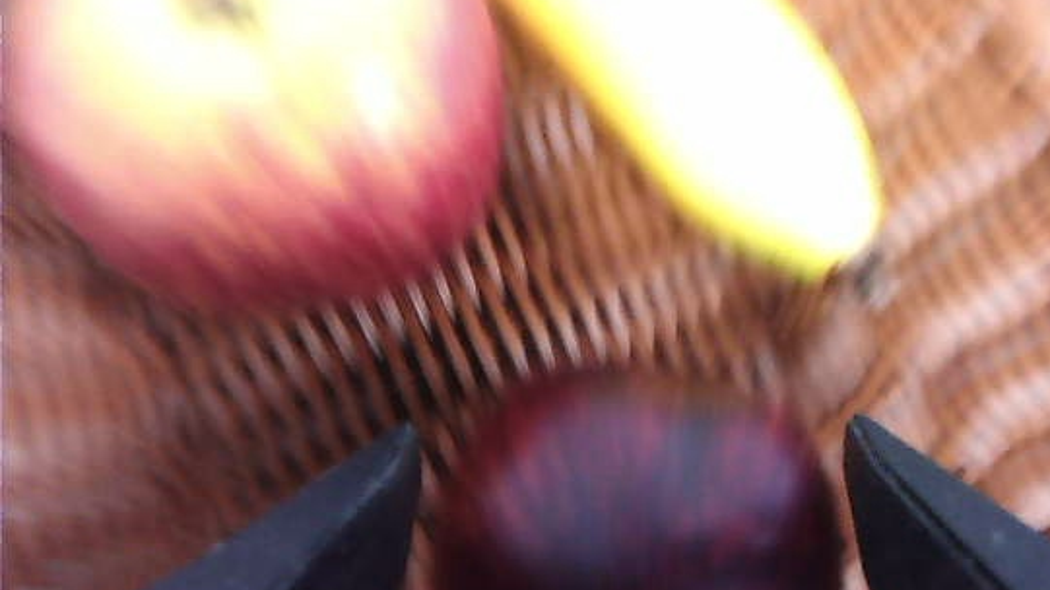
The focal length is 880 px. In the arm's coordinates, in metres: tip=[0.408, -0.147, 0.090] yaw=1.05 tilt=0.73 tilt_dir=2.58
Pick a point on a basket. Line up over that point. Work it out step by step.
Basket: at (1037, 321)
Spot straight below the gripper: (643, 445)
Error right in the image ≈ 0.069 m
Error up in the image ≈ 0.025 m
Image right, in the arm's axes = (cos(yaw), sin(yaw)) = (cos(1.05), sin(1.05)) = (0.498, 0.867)
Image up, in the arm's axes = (-sin(yaw), cos(yaw)) = (-0.867, 0.498)
Move = error right × image right + error up × image up = 0.069 × (0.498, 0.867) + 0.025 × (-0.867, 0.498) = (0.013, 0.072) m
Target = tip + move = (0.408, -0.147) + (0.013, 0.072) = (0.421, -0.075) m
Length of the move = √(0.013² + 0.072²) = 0.073 m
Lined up before the move (within 0.02 m)? 0.073 ≥ 0.02, so no
